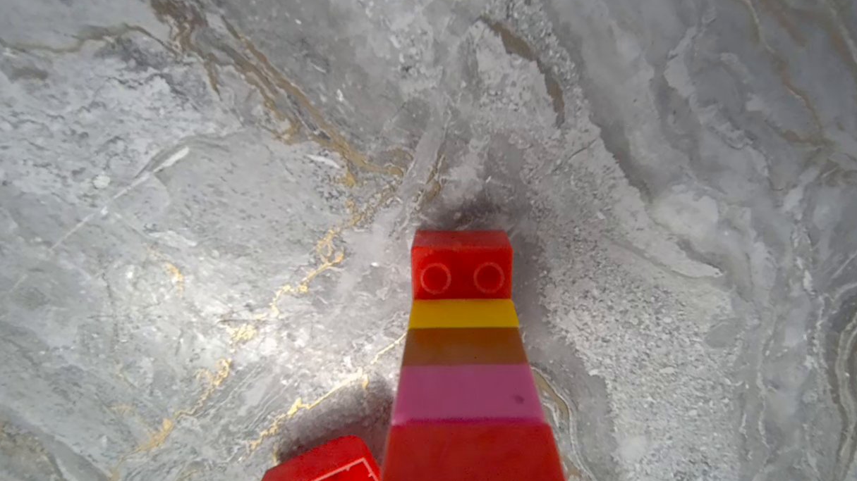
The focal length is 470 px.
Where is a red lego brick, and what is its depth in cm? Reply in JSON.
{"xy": [461, 261], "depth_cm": 14.0}
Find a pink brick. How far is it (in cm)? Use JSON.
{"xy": [442, 394], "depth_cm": 10.3}
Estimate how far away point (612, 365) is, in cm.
17.9
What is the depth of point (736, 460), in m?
0.197
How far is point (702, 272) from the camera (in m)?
0.169
